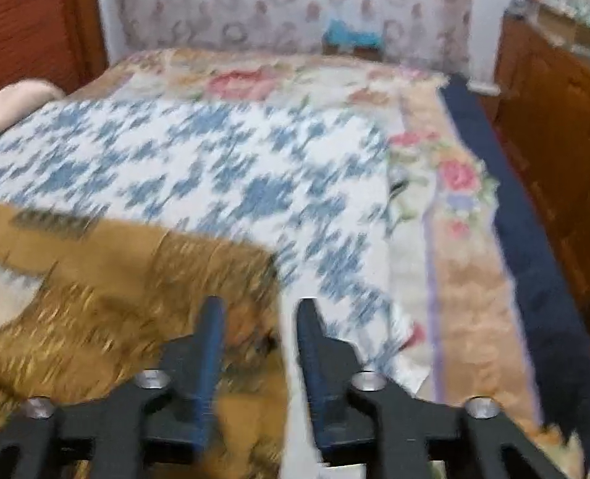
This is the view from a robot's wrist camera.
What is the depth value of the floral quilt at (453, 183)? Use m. Approx. 0.814 metres.
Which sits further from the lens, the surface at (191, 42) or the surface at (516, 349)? The surface at (191, 42).
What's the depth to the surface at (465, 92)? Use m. Approx. 1.263 metres.
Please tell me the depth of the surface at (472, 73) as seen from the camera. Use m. Approx. 1.955 metres.
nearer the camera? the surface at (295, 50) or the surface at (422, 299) The surface at (422, 299).
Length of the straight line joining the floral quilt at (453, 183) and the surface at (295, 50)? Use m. Approx. 1.637 metres.
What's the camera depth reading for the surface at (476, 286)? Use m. Approx. 0.601 metres.
